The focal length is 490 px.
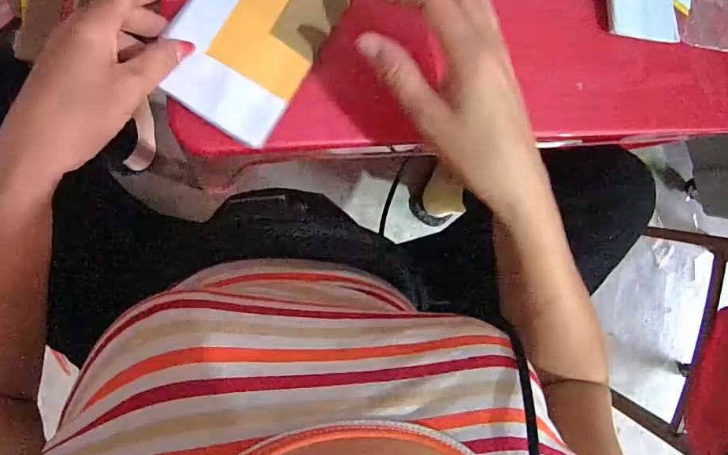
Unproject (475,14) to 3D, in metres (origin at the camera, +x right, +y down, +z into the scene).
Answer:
(0.067, -0.116, 0.250)

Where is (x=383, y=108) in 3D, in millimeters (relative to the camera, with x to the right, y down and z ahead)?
(15, -82, 333)

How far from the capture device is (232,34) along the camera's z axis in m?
0.288

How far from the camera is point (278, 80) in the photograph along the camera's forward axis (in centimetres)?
30.2

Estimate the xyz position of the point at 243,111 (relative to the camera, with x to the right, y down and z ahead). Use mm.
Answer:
(-76, -73, 295)

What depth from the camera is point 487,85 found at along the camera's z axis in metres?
0.244

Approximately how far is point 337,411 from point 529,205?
0.155 meters

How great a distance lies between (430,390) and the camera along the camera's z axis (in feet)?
0.709

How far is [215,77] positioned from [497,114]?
0.171m

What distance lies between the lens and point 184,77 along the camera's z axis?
0.274 m

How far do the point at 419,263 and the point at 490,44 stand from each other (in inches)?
11.49

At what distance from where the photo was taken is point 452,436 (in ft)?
0.657

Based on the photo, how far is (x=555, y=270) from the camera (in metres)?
0.297

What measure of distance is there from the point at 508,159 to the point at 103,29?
0.225 meters

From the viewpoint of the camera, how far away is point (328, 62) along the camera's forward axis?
0.323 meters

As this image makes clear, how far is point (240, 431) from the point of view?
17.6cm
